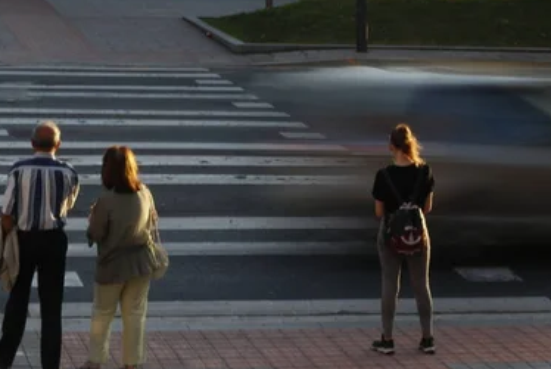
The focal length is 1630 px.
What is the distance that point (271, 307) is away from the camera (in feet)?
40.3

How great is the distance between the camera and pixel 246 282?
1304cm

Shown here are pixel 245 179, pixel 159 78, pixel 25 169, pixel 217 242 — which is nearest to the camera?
pixel 25 169

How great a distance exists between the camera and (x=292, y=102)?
2378 centimetres

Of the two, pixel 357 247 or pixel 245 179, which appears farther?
pixel 245 179

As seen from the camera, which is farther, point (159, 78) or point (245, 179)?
point (159, 78)

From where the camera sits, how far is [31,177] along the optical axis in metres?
9.68

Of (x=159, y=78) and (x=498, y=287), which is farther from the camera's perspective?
(x=159, y=78)

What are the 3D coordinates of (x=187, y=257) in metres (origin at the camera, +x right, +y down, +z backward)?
(-0.74, 0.62, -13.80)

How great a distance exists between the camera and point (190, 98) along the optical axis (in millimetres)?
24331

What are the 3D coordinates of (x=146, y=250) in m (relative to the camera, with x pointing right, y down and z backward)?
(-0.79, 0.40, -9.96)

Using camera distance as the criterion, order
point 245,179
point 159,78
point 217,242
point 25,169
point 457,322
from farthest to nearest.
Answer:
point 159,78
point 245,179
point 217,242
point 457,322
point 25,169

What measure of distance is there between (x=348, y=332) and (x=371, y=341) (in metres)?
0.33

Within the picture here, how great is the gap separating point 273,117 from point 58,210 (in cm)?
1246

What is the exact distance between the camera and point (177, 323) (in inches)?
458

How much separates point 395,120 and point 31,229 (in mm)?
7246

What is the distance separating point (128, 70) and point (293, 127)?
793cm

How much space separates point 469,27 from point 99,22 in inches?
309

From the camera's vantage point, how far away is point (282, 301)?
12.5 meters

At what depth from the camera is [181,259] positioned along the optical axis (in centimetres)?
1374

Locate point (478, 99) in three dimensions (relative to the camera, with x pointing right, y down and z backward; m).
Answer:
(1.99, -0.83, -16.04)

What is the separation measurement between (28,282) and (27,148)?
358 inches

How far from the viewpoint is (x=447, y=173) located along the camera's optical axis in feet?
48.7
